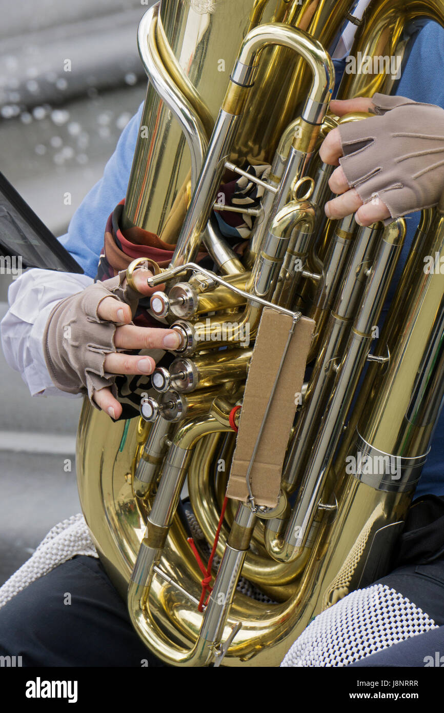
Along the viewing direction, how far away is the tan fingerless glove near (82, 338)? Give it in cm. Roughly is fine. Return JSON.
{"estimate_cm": 82}
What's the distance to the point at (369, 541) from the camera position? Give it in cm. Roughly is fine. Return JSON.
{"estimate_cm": 84}
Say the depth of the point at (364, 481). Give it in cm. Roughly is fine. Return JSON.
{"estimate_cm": 83}
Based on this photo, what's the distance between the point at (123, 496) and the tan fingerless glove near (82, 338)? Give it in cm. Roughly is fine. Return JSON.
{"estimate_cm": 18}
